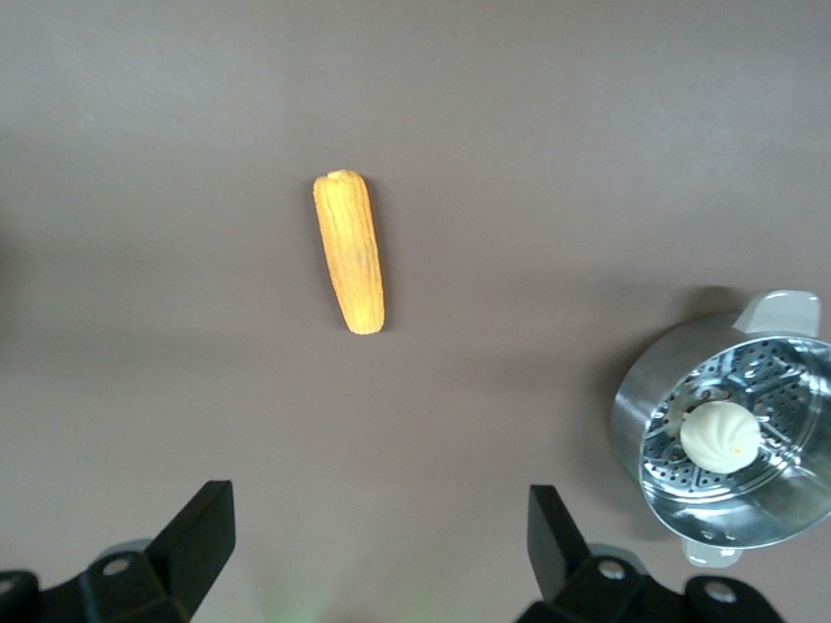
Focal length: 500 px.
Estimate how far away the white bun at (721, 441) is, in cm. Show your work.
True size ≈ 7.5 cm
Opposite edges: (721, 401), (721, 473)
Size in the image = 473 - 401 = 72 px
Depth = focal length · true size / size in the image = 500 · 7.5 / 72 = 52.1 cm
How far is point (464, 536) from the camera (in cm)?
60.8
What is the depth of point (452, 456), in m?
0.574
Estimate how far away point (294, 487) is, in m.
0.582
